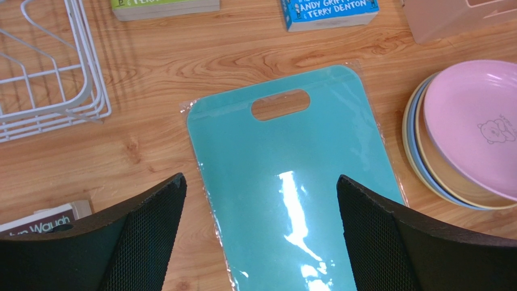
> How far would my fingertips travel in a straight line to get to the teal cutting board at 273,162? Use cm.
roughly 19.3 cm
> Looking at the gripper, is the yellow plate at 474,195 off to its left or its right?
Right, I think.
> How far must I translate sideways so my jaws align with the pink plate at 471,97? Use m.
It's 0.278 m to the right.
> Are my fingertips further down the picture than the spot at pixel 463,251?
No.
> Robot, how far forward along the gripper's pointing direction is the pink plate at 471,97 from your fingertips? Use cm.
I'd say 19.4 cm.
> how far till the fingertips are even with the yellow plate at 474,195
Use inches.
That'd be 3.4 in.
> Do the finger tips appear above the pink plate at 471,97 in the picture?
No.
